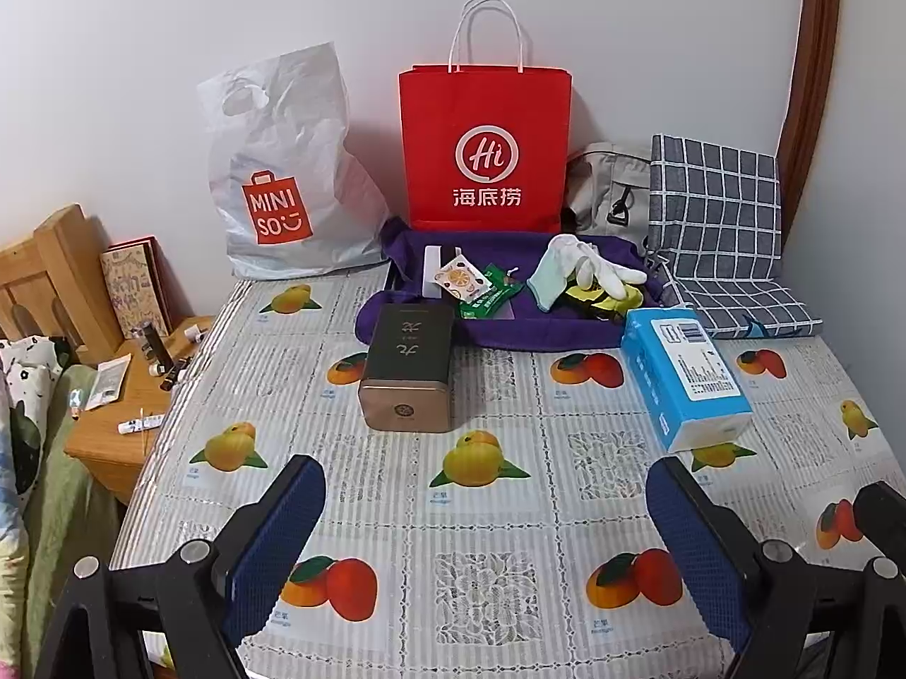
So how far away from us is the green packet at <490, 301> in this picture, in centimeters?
53.1
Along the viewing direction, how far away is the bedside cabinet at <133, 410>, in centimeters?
59.3
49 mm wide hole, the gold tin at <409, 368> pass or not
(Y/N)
N.
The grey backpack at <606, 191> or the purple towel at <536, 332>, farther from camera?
grey backpack
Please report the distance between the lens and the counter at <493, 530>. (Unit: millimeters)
334
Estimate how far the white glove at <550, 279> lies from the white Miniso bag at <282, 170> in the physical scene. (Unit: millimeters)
361
